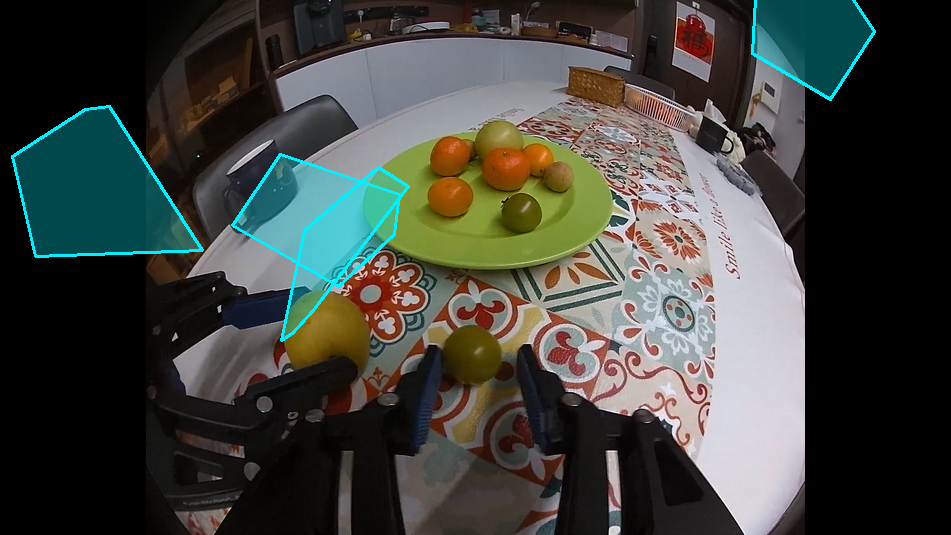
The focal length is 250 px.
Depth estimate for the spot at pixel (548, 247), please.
15.7 cm
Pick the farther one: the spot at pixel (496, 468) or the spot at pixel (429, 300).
the spot at pixel (429, 300)
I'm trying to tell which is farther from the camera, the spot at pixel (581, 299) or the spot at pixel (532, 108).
the spot at pixel (532, 108)
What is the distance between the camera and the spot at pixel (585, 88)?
52.4 cm
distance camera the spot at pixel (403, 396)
8.3 cm
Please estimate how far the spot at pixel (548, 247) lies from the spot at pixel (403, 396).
12.1 cm
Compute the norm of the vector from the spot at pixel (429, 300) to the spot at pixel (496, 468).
10.6 cm
